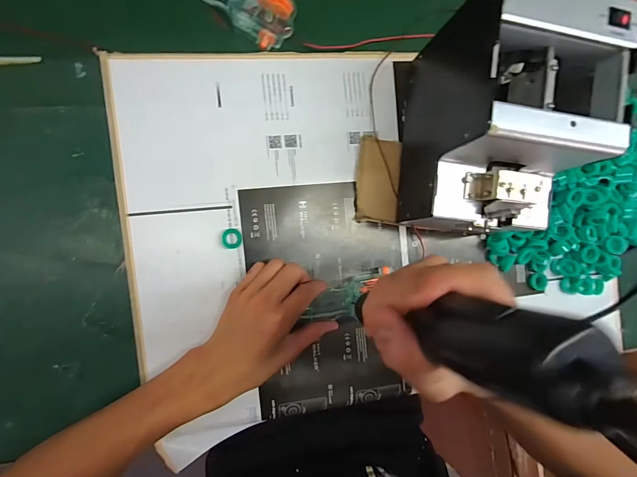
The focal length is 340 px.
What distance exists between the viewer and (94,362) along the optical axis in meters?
0.322

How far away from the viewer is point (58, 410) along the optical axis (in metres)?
0.307

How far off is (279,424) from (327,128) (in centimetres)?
39.4

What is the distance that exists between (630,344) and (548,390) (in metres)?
0.526

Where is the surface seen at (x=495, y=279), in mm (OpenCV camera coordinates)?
(88, 21, 175)

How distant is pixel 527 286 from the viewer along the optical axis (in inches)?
17.48

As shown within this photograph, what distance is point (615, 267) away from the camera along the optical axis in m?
0.448

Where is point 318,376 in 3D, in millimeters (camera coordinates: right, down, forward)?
(-1, 157, 379)

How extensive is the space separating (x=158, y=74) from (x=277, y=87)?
0.122 meters

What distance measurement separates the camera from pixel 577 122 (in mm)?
277

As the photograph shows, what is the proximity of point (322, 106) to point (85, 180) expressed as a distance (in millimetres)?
259

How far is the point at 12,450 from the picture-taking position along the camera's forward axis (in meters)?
0.296

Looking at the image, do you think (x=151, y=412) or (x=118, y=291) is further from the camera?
(x=118, y=291)

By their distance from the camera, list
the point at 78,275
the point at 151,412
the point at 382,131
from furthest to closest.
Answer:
1. the point at 382,131
2. the point at 78,275
3. the point at 151,412

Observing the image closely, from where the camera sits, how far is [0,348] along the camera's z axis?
30.9 centimetres

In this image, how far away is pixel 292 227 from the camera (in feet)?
1.233

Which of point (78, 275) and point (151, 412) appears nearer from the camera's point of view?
point (151, 412)

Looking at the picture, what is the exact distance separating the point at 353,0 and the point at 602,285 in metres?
0.764

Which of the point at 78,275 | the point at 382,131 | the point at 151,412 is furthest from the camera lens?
the point at 382,131

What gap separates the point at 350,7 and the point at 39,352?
2.970ft

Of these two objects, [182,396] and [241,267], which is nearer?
[182,396]

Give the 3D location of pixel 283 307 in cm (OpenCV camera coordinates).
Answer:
(-3.3, 6.4, 30.7)

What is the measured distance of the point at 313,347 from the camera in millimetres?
380
